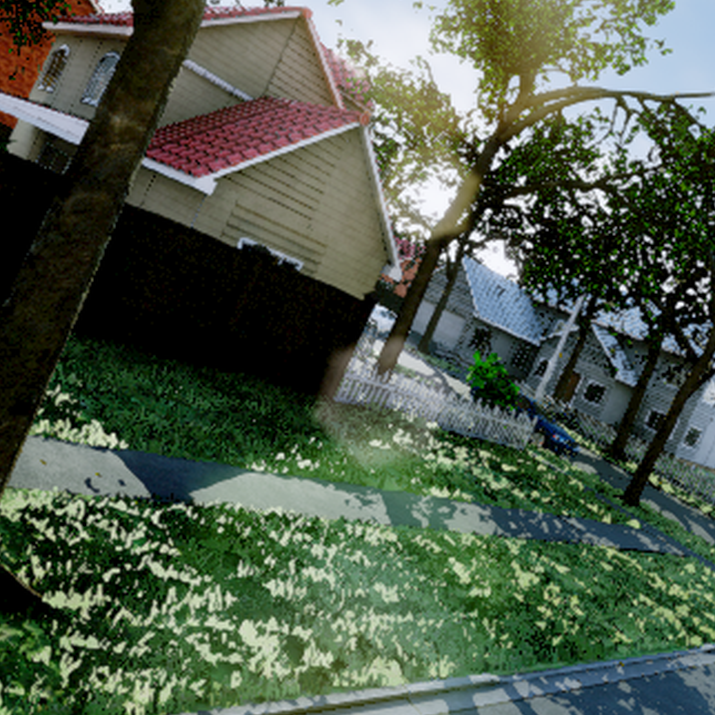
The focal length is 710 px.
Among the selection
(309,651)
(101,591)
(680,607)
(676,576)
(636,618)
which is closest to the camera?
(101,591)

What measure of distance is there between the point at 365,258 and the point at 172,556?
1424cm

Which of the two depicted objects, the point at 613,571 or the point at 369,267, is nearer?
the point at 613,571

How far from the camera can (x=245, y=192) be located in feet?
56.1

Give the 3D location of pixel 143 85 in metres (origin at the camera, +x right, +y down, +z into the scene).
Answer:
(-1.44, -1.86, 4.76)

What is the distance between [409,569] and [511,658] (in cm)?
158

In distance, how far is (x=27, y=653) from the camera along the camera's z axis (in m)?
5.00

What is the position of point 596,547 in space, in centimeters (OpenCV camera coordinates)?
(471, 364, 1403)

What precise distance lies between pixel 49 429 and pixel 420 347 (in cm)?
3459

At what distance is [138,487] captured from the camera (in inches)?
309

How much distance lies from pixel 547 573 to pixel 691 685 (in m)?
2.31

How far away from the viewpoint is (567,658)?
8559 millimetres

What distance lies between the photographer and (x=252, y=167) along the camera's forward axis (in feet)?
55.7

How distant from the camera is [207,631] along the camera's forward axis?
605cm

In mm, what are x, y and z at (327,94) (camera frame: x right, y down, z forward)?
(-950, -8811, 22948)

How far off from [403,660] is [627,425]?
90.4ft

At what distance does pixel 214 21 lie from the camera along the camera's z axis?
19714mm

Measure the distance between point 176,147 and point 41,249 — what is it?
14559 millimetres

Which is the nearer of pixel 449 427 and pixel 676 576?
pixel 676 576

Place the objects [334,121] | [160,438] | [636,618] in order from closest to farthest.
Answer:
[160,438] < [636,618] < [334,121]

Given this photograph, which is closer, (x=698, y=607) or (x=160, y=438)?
(x=160, y=438)

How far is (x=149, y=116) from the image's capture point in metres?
4.87

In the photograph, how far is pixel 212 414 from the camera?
10991mm
